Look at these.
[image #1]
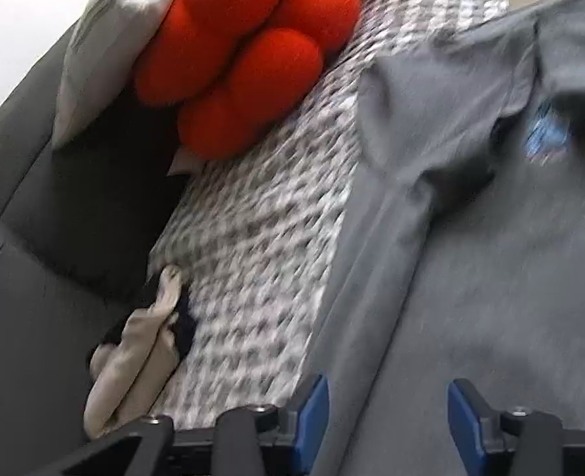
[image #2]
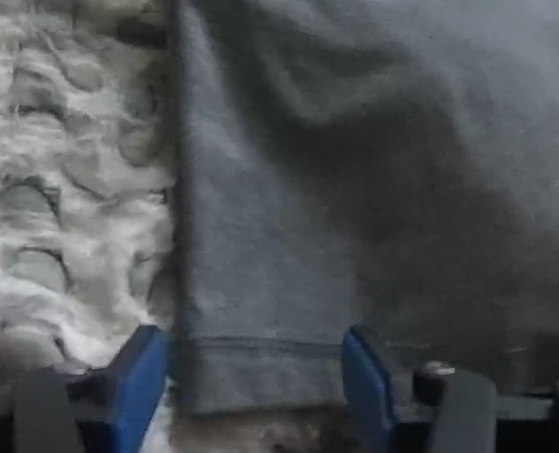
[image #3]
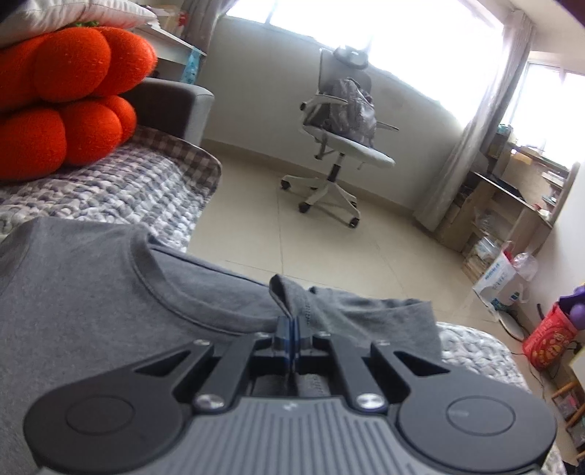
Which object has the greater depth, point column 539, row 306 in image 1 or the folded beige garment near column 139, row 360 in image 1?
That's the folded beige garment near column 139, row 360 in image 1.
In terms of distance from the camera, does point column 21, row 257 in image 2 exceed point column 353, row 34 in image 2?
no
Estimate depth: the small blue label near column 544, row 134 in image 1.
244 mm, roughly.
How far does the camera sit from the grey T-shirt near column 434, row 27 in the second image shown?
Approximately 251 mm.
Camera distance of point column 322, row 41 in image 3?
Around 1548 mm.
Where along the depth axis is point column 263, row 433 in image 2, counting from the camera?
Point column 263, row 433 in image 2 sits about 186 mm away.
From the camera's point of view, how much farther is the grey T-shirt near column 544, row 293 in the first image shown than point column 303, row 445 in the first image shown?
97 mm more distance.
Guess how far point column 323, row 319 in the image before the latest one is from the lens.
202 mm from the camera.
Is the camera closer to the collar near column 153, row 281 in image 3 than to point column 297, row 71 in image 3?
yes
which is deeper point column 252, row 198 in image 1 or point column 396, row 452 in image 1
Point column 252, row 198 in image 1 is the more distant one.
